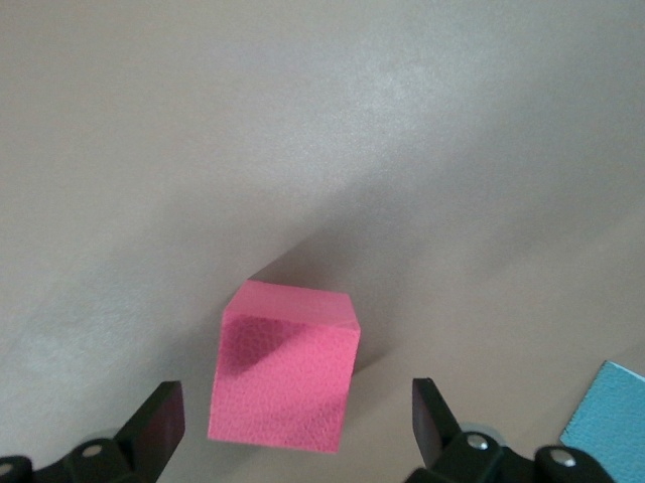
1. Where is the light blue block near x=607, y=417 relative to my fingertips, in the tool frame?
Shift 0.174 m to the right, 0.047 m down and 0.052 m forward.
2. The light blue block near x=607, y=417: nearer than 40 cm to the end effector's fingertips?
yes
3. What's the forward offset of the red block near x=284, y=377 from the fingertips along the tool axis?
Around 0.007 m to go.
